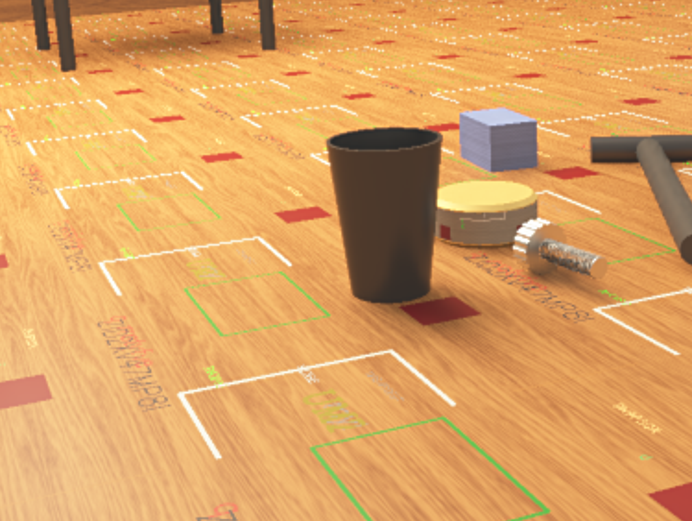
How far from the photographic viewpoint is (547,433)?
0.568m

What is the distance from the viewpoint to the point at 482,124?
1100mm

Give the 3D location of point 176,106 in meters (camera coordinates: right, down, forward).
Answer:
(-0.241, -0.218, 1.574)

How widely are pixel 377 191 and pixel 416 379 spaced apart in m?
0.144

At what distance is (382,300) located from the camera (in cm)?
76.0

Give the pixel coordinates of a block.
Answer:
(499, 139)

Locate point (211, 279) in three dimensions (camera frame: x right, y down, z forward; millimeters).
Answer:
(-100, 14, 829)

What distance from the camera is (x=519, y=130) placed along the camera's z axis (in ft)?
3.584

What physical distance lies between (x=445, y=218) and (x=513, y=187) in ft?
0.232

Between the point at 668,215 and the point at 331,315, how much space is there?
291 mm

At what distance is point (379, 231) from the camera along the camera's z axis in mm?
739

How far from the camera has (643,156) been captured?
1045 mm

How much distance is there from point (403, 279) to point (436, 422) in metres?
0.182

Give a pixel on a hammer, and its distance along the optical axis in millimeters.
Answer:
(665,183), 927 millimeters

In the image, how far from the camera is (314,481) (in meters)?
0.534

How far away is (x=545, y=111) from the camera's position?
54.51 inches

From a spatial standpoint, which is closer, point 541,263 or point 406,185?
point 406,185

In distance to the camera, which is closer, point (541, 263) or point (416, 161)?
point (416, 161)

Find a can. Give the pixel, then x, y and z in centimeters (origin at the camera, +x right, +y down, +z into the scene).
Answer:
(484,213), at (10.6, -3.6, 85.1)

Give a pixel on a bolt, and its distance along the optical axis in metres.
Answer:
(552, 252), 0.778 metres
